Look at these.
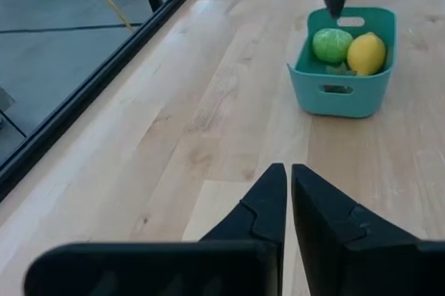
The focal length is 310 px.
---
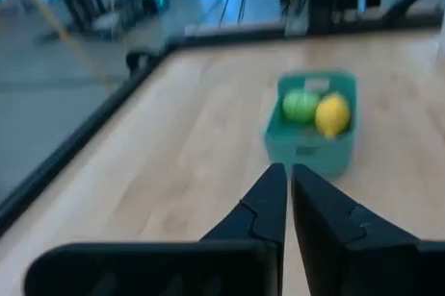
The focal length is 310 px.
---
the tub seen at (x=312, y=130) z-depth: 16.2 inches
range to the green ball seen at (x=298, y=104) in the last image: 16.1 inches
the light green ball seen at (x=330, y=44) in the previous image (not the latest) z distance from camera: 15.1 inches
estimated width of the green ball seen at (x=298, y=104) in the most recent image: 1.8 inches
